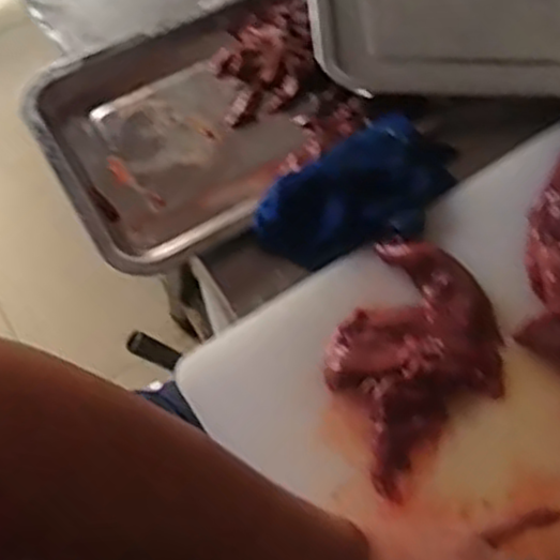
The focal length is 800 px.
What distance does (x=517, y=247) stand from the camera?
1.909 ft

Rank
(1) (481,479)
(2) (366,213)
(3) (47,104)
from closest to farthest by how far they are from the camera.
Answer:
(1) (481,479) → (2) (366,213) → (3) (47,104)

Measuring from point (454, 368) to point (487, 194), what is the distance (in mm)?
146

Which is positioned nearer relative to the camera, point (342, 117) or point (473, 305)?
point (473, 305)

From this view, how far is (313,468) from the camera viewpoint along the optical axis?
527 mm

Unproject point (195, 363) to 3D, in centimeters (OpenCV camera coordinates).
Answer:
(-5.7, 5.6, 54.9)

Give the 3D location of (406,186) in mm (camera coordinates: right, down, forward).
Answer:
(93, -69, 581)

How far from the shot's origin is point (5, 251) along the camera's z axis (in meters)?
1.337

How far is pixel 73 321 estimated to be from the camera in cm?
118.5

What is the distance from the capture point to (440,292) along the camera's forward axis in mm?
565

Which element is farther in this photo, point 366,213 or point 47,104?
point 47,104

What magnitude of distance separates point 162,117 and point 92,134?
0.188 ft

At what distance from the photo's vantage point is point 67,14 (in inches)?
27.76

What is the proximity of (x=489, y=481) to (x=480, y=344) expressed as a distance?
9.2 cm

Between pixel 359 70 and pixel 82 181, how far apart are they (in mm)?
240

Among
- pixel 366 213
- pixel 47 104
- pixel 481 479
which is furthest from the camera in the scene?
pixel 47 104

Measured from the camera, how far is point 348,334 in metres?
0.557

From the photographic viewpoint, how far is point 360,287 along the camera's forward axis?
57.2 centimetres

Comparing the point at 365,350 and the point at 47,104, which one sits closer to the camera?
the point at 365,350

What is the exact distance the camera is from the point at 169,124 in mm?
651

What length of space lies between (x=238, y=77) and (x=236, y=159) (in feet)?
0.260

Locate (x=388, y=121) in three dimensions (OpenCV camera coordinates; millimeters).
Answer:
(85, -125, 618)

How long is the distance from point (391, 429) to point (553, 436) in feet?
0.359
